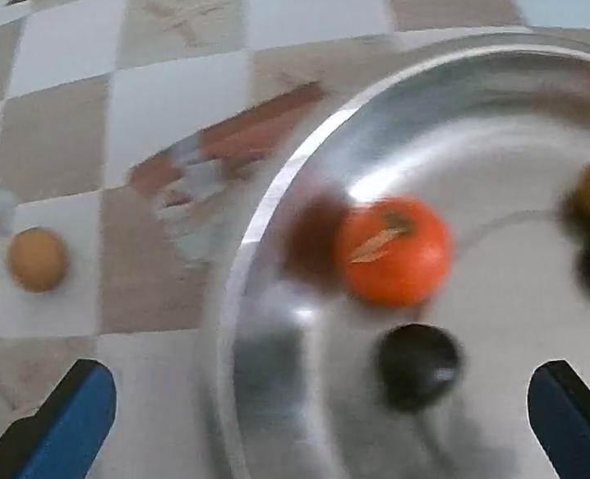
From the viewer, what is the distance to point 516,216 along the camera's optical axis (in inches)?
7.12

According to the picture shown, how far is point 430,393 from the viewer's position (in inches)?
5.81

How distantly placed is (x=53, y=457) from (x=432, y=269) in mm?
118

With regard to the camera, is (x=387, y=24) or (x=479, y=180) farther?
(x=387, y=24)

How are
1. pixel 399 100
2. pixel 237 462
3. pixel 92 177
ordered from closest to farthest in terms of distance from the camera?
1. pixel 237 462
2. pixel 399 100
3. pixel 92 177

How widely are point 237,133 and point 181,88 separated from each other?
3.8 cm

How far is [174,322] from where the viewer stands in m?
0.183

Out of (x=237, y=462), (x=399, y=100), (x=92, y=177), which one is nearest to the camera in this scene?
(x=237, y=462)

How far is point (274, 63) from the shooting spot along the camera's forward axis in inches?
8.52

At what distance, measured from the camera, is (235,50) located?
0.222 meters

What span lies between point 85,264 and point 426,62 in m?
0.155

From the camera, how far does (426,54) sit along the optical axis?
17.1 cm

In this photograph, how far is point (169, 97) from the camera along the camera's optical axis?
0.711 feet

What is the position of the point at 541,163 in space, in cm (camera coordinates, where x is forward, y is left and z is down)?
(18.6, -10.0, -3.1)

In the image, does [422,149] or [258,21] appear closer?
[422,149]

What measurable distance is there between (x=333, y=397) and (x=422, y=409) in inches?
1.22

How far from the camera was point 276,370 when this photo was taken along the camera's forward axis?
160 mm

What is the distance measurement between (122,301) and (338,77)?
12.9cm

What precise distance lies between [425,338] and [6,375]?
16.7 cm

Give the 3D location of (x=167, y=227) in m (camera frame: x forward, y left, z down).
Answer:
(0.196, 0.051, -0.005)

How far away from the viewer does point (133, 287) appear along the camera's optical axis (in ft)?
0.622

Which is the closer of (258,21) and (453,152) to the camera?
(453,152)

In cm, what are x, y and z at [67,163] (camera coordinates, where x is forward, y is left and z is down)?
(21.2, 10.4, -3.4)
